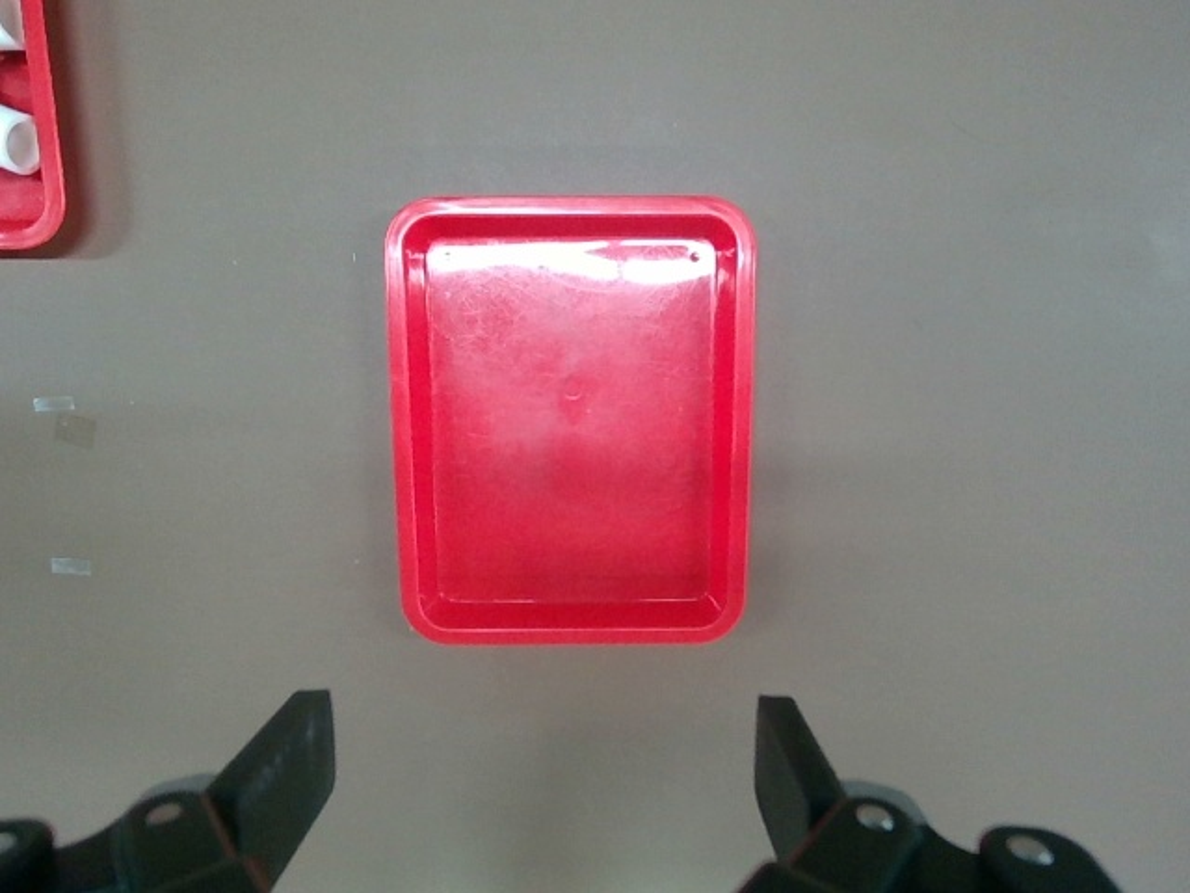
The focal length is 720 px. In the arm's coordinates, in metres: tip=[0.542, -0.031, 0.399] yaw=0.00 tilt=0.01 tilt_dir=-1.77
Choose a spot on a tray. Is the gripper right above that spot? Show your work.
Tray: at (571, 333)
Going straight down, the gripper lands at: (582, 458)
Offset right in the picture ≈ -0.006 m
Offset up in the picture ≈ 0.097 m
Picture right, in the arm's axes = (cos(yaw), sin(yaw)) = (cos(0.00), sin(0.00)) = (1.000, 0.000)
Picture up, in the arm's axes = (-sin(yaw), cos(yaw)) = (0.000, 1.000)
Move = offset right × picture right + offset up × picture up = -0.006 × (1.000, 0.000) + 0.097 × (0.000, 1.000) = (-0.006, 0.097) m
Goal = tip + move = (0.542, -0.031) + (-0.006, 0.097) = (0.536, 0.066) m
Distance to move = √((-0.006)² + 0.097²) = 0.097 m
Lined up (within 0.02 m)? 0.097 ≥ 0.02, so no
